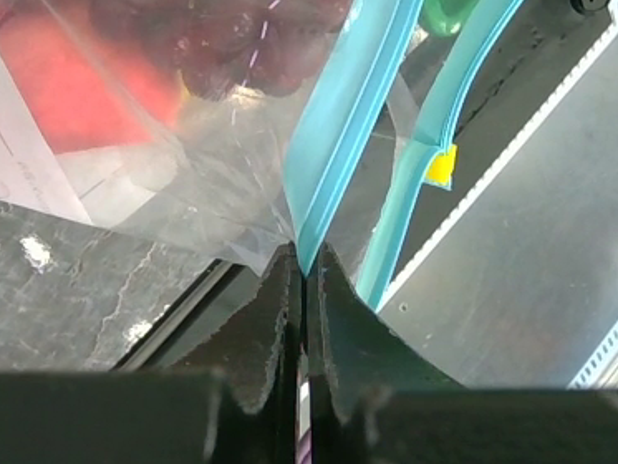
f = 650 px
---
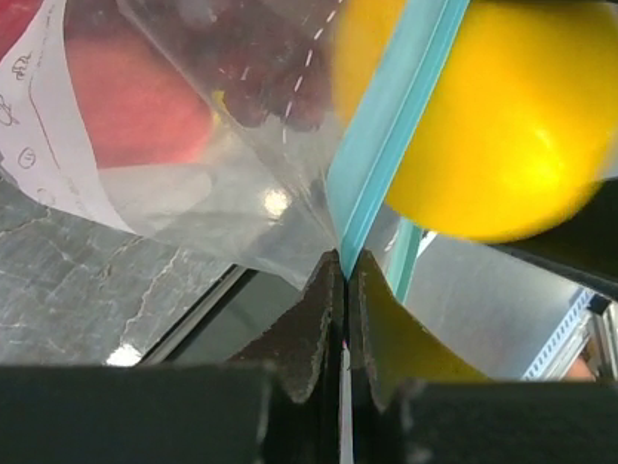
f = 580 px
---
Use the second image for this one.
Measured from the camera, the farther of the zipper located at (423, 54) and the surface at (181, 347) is the surface at (181, 347).
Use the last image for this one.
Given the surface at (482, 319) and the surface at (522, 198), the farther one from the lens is the surface at (482, 319).
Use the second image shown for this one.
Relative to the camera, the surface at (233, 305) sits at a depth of 0.42 meters.
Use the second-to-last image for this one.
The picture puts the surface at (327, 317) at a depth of 0.10 meters.
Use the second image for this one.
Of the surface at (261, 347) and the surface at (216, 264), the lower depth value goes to the surface at (261, 347).
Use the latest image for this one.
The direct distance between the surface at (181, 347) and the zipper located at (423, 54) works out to 0.32 meters.
